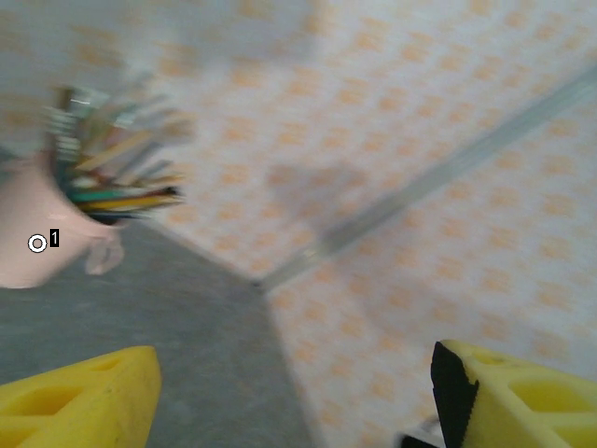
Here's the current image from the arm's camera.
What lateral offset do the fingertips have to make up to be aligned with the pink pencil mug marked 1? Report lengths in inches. Left by 9.0 inches
